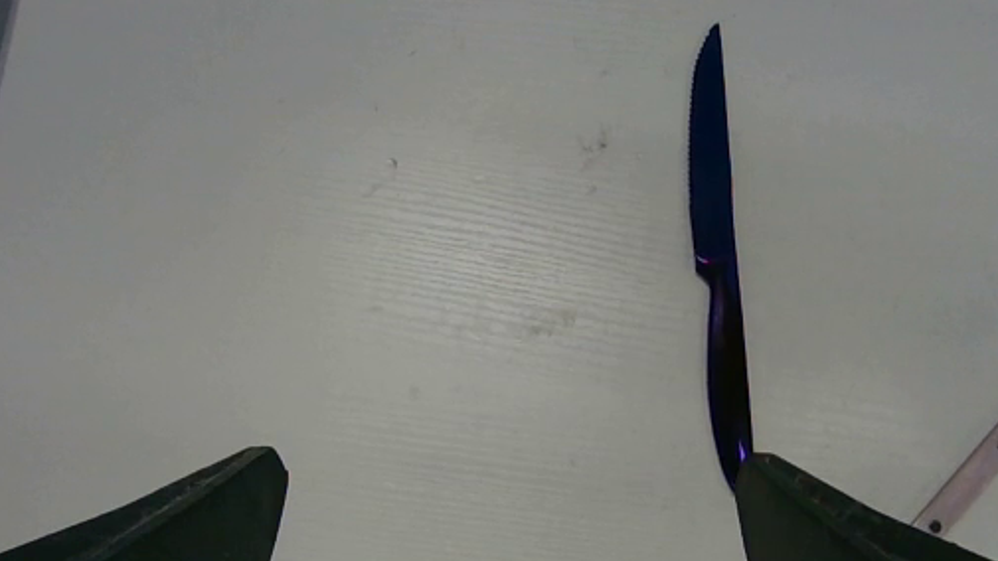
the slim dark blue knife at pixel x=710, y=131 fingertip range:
25.1cm.
